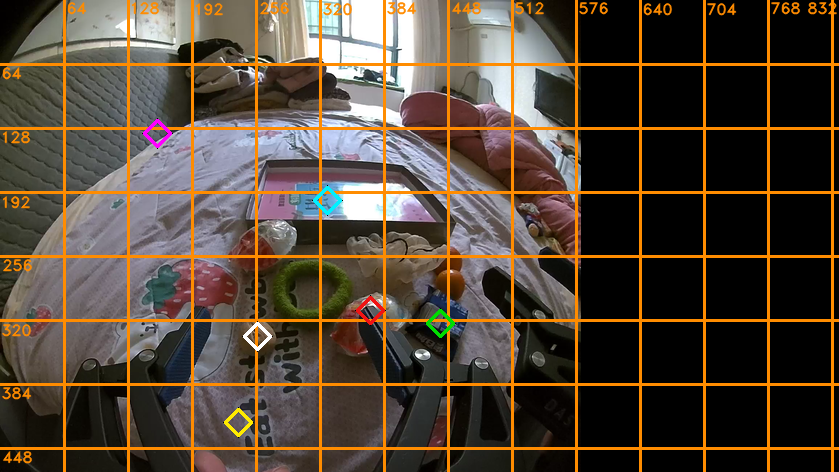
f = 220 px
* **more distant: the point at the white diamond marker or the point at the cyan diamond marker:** The point at the cyan diamond marker.
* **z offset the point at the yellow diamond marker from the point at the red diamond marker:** 0.03 meters.
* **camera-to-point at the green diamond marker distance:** 0.17 meters.
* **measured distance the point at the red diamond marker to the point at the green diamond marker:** 0.12 meters.
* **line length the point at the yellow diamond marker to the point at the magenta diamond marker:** 1.12 meters.
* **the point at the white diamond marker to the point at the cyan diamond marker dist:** 0.25 meters.
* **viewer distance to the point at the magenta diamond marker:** 0.82 meters.
